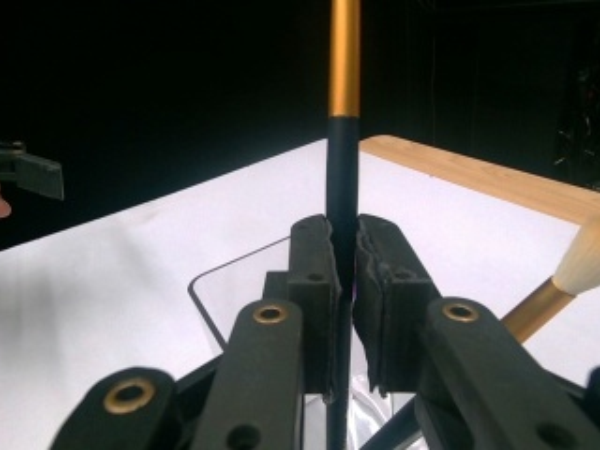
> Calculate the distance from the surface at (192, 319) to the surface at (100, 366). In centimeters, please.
6.3 cm
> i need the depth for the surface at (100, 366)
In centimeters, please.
26.1 cm
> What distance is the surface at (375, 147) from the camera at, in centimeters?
58.2 cm
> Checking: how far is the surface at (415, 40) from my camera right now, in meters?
1.335 m
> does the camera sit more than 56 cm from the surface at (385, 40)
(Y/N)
Y
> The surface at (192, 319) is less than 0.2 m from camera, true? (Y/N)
N
